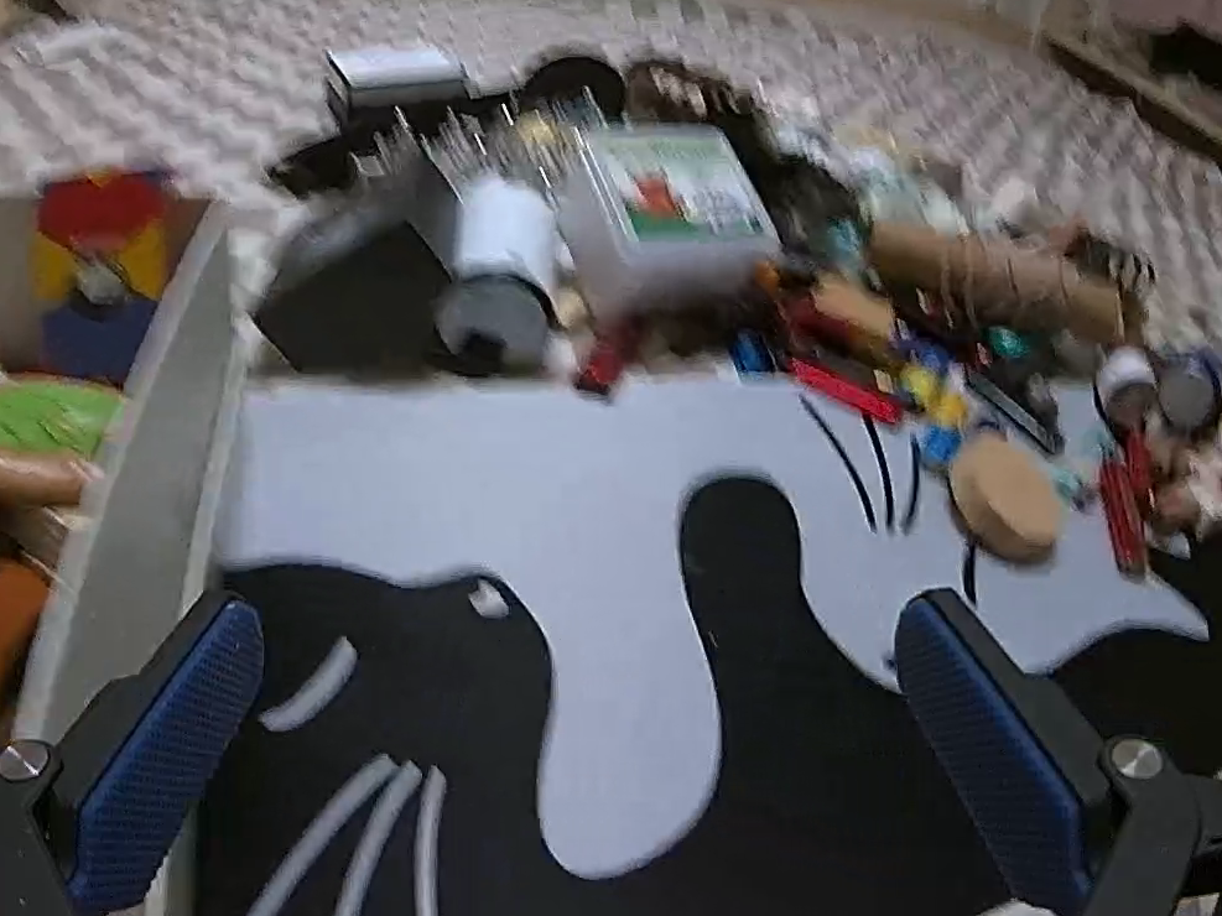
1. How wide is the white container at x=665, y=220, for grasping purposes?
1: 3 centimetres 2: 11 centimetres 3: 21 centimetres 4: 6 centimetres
2
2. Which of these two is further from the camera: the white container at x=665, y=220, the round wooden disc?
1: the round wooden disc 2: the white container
2
